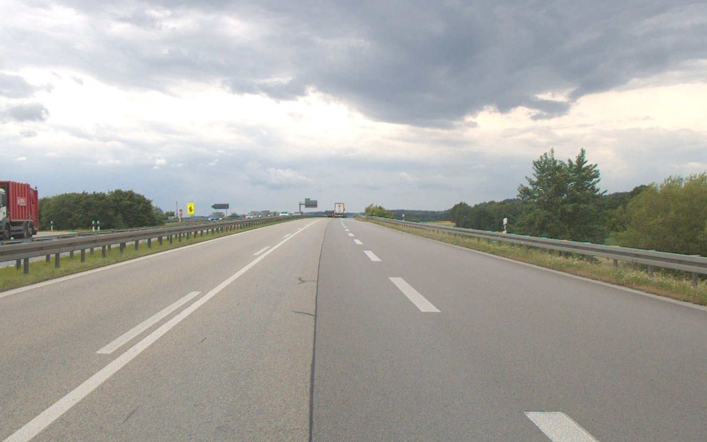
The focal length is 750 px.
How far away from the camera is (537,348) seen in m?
8.40

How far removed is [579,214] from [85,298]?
35.0m

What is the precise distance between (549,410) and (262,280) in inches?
427

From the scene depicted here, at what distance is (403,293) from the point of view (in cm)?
1369

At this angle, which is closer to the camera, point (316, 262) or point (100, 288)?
point (100, 288)

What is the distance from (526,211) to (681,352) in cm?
3727

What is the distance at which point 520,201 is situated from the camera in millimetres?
45830

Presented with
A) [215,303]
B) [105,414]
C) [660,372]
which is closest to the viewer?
[105,414]

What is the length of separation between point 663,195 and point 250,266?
525 inches

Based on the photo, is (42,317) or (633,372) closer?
(633,372)

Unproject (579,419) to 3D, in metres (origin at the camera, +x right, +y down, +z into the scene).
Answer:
(1.67, 1.40, 5.63)

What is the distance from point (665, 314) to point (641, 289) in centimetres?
381

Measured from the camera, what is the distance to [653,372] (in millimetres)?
7240

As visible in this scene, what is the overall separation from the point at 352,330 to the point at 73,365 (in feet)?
11.9

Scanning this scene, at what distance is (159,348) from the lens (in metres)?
8.00

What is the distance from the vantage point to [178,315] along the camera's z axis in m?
10.5

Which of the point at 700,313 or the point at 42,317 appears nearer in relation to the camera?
the point at 42,317

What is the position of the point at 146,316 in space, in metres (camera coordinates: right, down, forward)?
(-2.83, 1.25, 10.22)

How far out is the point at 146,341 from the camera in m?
8.34

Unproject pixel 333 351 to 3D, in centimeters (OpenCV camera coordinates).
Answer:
(-22, 134, 811)

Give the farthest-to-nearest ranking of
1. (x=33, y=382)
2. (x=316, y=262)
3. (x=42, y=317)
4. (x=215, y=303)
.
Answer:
(x=316, y=262) > (x=215, y=303) > (x=42, y=317) > (x=33, y=382)

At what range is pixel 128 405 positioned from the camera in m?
5.67

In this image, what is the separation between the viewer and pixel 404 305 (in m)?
12.2
